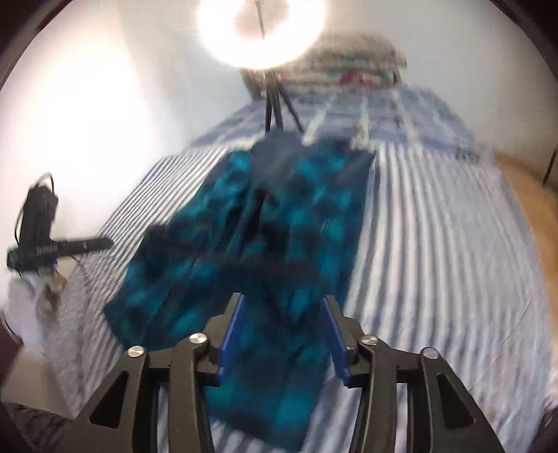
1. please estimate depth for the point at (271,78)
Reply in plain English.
In camera coordinates, the point at (271,78) has a depth of 422 millimeters.
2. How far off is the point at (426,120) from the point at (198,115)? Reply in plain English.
From the point at (198,115) to the point at (426,120) it is 832 millimeters.
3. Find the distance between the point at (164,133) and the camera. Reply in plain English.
In camera coordinates, the point at (164,133) has a depth of 588 millimeters.
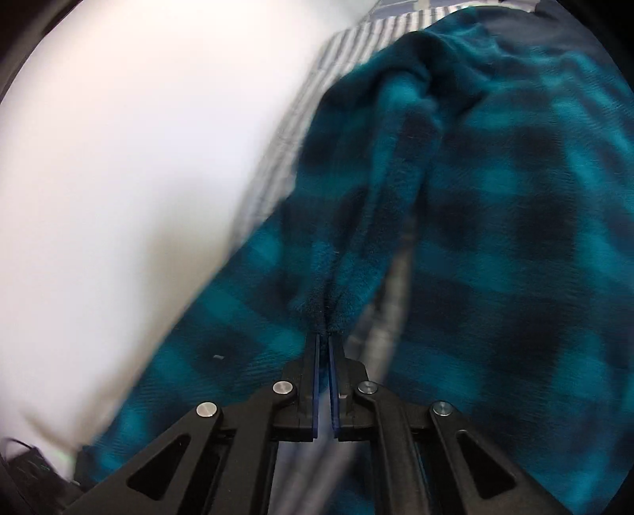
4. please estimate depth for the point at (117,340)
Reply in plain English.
In camera coordinates, the point at (117,340) has a depth of 176 millimeters.
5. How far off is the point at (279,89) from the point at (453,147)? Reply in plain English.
From the point at (453,147) to the point at (279,89) it is 219 millimeters.
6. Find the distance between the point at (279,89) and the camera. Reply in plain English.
In camera coordinates, the point at (279,89) has a depth of 230 millimeters.
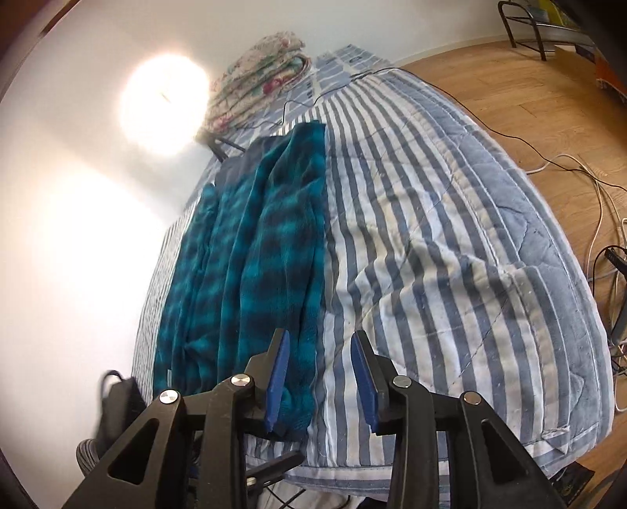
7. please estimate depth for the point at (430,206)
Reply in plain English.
In camera coordinates, the point at (430,206) has a depth of 216 millimeters.
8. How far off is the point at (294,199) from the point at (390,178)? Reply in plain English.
From the point at (390,178) to the point at (294,199) it is 139 millimeters.
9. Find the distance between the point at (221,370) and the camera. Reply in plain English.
In camera coordinates, the point at (221,370) has a depth of 267 millimeters.
